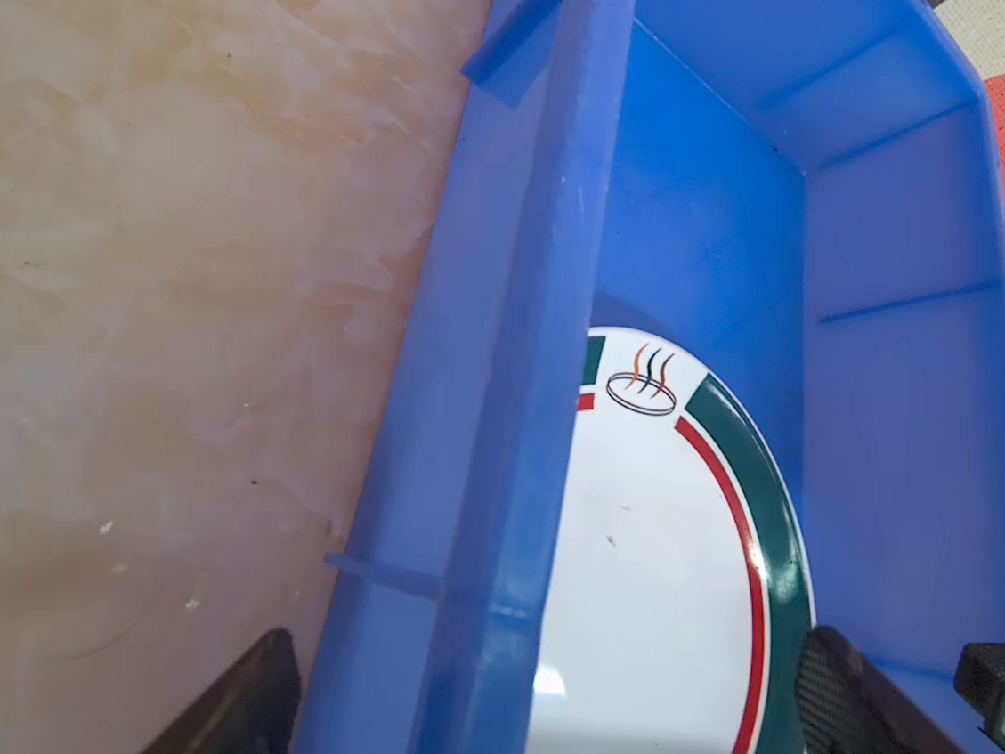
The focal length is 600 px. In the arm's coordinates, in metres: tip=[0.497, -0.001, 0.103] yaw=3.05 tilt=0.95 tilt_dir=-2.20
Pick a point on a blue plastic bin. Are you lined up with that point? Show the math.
Blue plastic bin: pixel (727, 159)
Where the gripper would land, going straight down: (353, 601)
Offset right in the picture ≈ 0.180 m
Offset up in the picture ≈ 0.189 m
Picture right, in the arm's axes = (cos(yaw), sin(yaw)) = (cos(3.05), sin(3.05)) = (-0.996, 0.091)
Picture up, in the arm's axes = (-sin(yaw), cos(yaw)) = (-0.091, -0.996)
Move = offset right · picture right + offset up · picture up = 0.180 · (-0.996, 0.091) + 0.189 · (-0.091, -0.996) = (-0.196, -0.172) m
New position = tip + move = (0.497, -0.001) + (-0.196, -0.172) = (0.301, -0.173) m
Distance to move = √((-0.196)² + (-0.172)²) = 0.261 m
Lined up (within 0.02 m)? 0.261 ≥ 0.02, so no
